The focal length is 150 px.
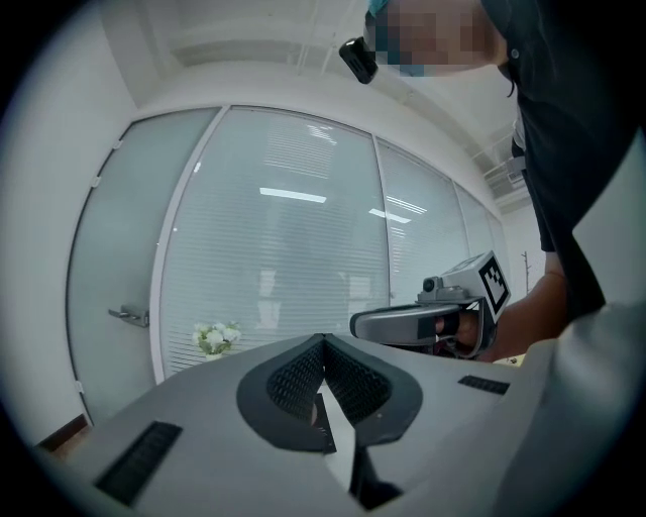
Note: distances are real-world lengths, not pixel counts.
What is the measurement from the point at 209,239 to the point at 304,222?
431 mm

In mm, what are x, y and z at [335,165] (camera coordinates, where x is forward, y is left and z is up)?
(816, -84, 569)

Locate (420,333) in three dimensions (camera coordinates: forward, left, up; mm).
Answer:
(111, -86, -63)

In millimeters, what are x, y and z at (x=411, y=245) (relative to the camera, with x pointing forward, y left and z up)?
(865, -557, 93)

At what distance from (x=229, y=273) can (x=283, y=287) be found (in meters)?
0.232

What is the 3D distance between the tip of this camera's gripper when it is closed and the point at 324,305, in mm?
580

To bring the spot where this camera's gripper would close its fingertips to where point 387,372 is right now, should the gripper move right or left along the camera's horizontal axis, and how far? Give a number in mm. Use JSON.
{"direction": "right", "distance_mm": 20}

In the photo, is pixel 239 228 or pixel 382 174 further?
pixel 382 174

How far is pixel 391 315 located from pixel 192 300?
71.4 centimetres

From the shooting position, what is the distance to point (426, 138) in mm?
1247

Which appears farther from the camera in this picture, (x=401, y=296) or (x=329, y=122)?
(x=329, y=122)

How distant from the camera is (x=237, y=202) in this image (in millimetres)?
627

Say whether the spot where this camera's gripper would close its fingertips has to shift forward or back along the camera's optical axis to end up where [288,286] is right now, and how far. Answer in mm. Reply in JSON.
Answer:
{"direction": "forward", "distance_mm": 530}

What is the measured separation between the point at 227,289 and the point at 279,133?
0.918 meters

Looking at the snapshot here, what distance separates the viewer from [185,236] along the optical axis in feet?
1.746

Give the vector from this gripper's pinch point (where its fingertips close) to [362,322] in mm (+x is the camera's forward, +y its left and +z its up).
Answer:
(16, -28, -1)

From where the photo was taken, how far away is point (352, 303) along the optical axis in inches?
27.89

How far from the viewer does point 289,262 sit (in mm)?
658

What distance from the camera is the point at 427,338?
11.0 cm

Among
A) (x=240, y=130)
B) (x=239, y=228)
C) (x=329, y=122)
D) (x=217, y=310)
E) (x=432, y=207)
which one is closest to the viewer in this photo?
(x=217, y=310)

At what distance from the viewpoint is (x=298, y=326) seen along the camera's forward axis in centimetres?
62.5

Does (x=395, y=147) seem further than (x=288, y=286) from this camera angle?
Yes

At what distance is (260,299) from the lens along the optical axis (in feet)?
1.963

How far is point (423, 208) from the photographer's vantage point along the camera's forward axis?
97.5 cm

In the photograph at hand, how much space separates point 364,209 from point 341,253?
30.4 centimetres

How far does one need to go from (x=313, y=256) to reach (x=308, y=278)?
0.325 ft

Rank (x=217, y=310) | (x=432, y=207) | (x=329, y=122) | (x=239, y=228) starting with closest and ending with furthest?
(x=217, y=310) < (x=239, y=228) < (x=329, y=122) < (x=432, y=207)
